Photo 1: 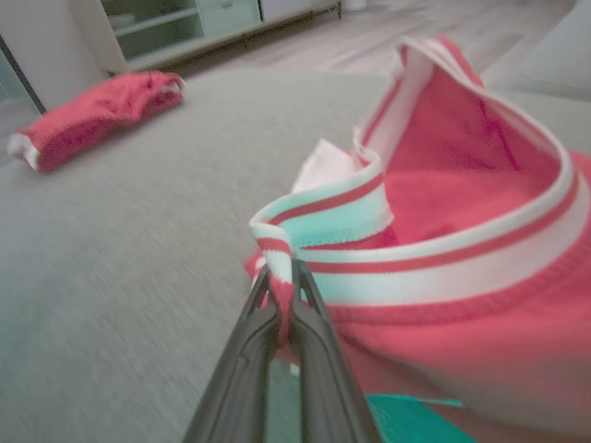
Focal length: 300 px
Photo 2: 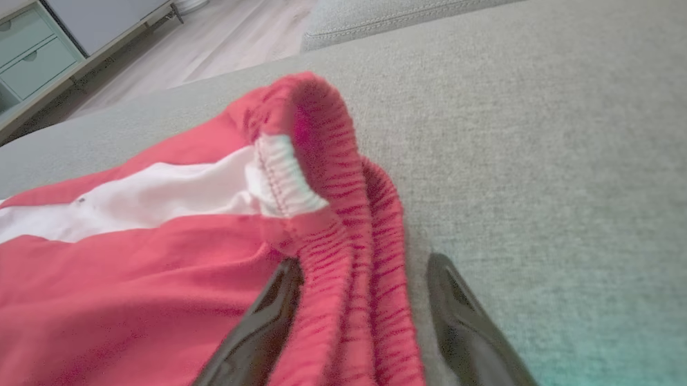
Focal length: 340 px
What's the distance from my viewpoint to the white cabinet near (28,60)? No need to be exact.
1751mm
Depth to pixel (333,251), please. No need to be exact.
91mm
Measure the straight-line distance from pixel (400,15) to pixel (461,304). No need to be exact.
419mm
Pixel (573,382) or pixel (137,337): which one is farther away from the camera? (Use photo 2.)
pixel (137,337)
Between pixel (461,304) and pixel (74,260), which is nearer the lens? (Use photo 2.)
pixel (461,304)
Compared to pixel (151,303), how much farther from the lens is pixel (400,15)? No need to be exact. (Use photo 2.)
329mm
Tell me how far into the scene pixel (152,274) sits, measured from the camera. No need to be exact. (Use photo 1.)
179mm
